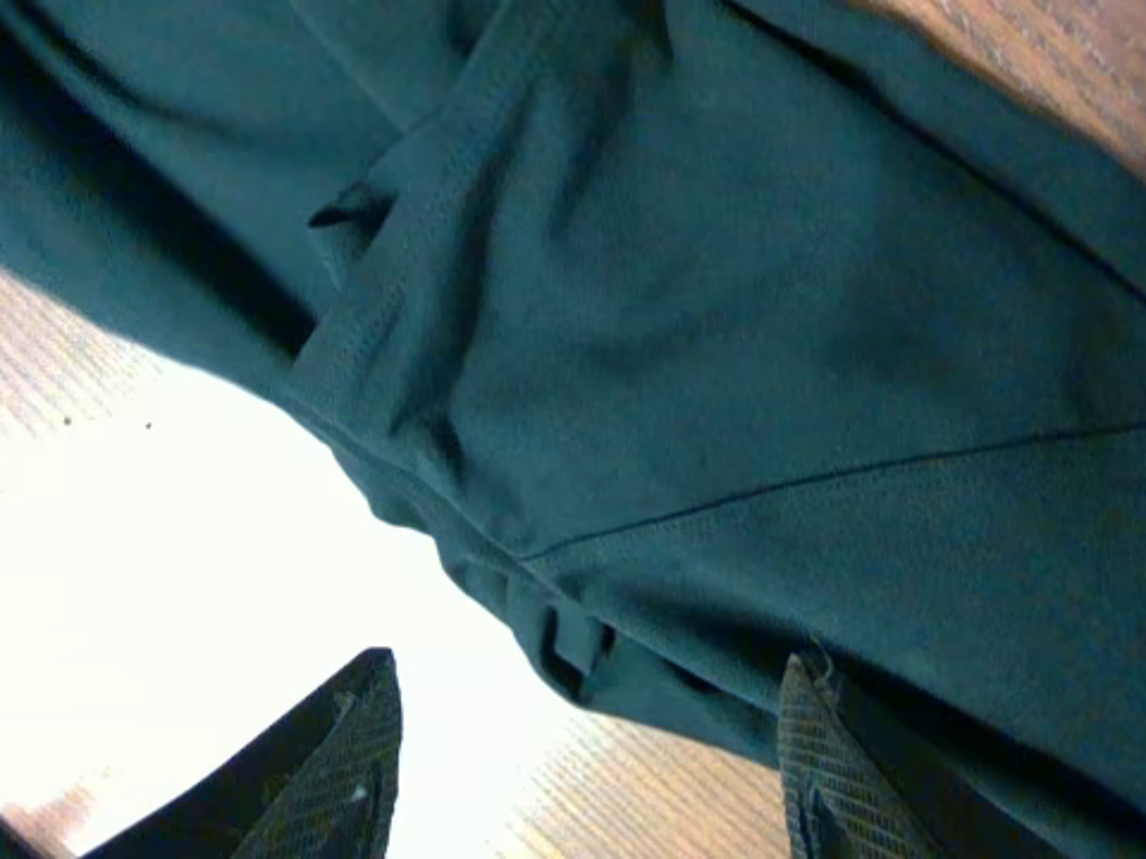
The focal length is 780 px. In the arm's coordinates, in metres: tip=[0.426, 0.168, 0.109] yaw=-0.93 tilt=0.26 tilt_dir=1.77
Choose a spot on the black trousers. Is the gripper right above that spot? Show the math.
Black trousers: at (734, 330)
Spot straight below the gripper: (696, 429)
Gap right in the picture ≈ 0.007 m
Gap up in the picture ≈ 0.025 m
Picture right, in the arm's axes = (cos(yaw), sin(yaw)) = (cos(-0.93), sin(-0.93)) = (0.598, -0.802)
Picture up, in the arm's axes = (-sin(yaw), cos(yaw)) = (0.802, 0.598)
Move = gap right × picture right + gap up × picture up = 0.007 × (0.598, -0.802) + 0.025 × (0.802, 0.598) = (0.024, 0.009) m
Goal = tip + move = (0.426, 0.168) + (0.024, 0.009) = (0.450, 0.177) m
Distance to move = √(0.024² + 0.009²) = 0.026 m
Lined up (within 0.02 m)? 0.026 ≥ 0.02, so no
